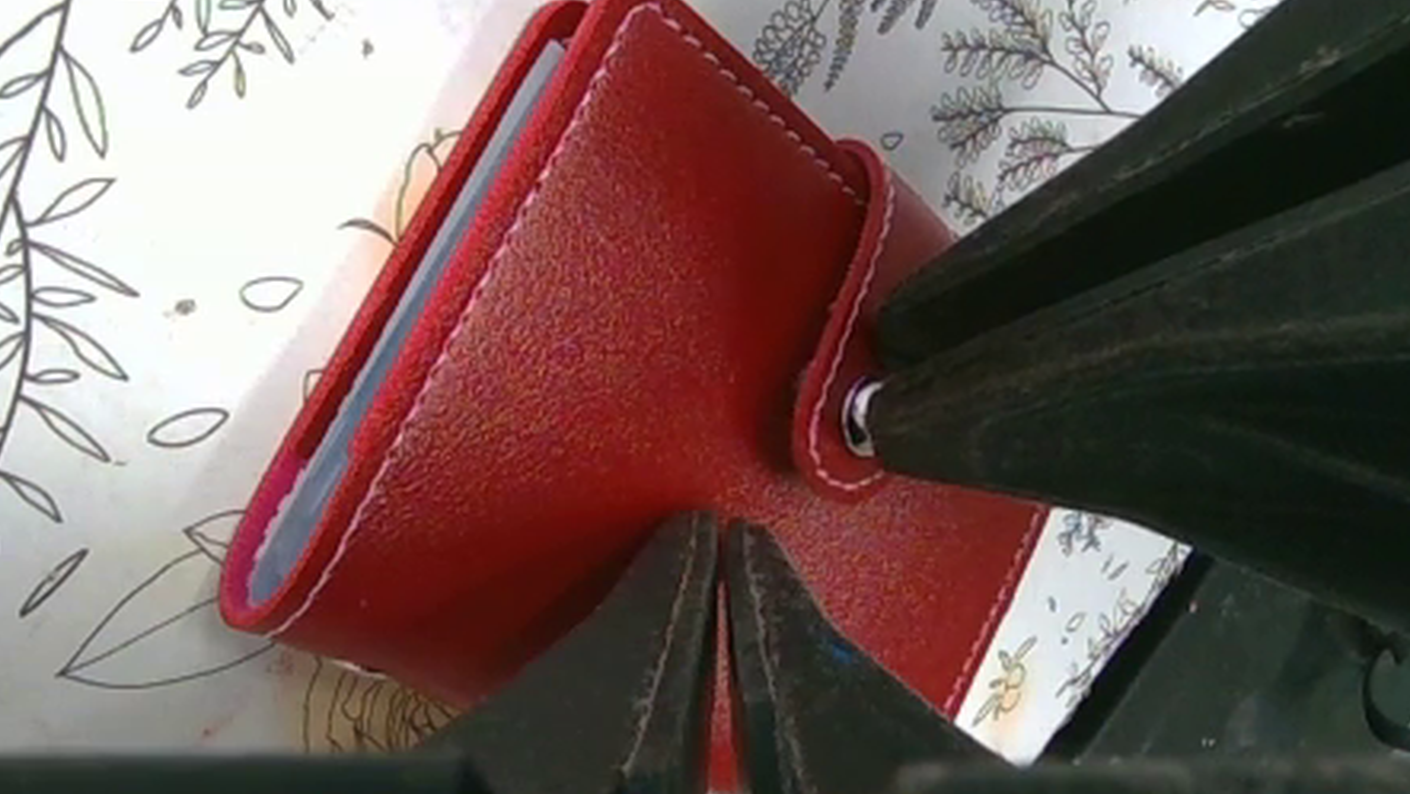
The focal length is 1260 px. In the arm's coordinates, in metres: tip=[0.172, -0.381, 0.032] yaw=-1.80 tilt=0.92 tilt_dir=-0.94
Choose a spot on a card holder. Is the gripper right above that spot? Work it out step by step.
Card holder: at (610, 336)
Spot straight below the gripper: (717, 545)
Error right in the picture ≈ -0.015 m
Error up in the picture ≈ 0.027 m
Picture right, in the arm's axes = (cos(yaw), sin(yaw)) = (cos(-1.80), sin(-1.80)) = (-0.227, -0.974)
Picture up, in the arm's axes = (-sin(yaw), cos(yaw)) = (0.974, -0.227)
Move = error right * picture right + error up * picture up = -0.015 * (-0.227, -0.974) + 0.027 * (0.974, -0.227) = (0.030, 0.008) m
Goal = tip + move = (0.172, -0.381) + (0.030, 0.008) = (0.202, -0.373) m
Distance to move = sqrt(0.030^2 + 0.008^2) = 0.031 m
Lined up (within 0.02 m)? 0.031 >= 0.02, so no
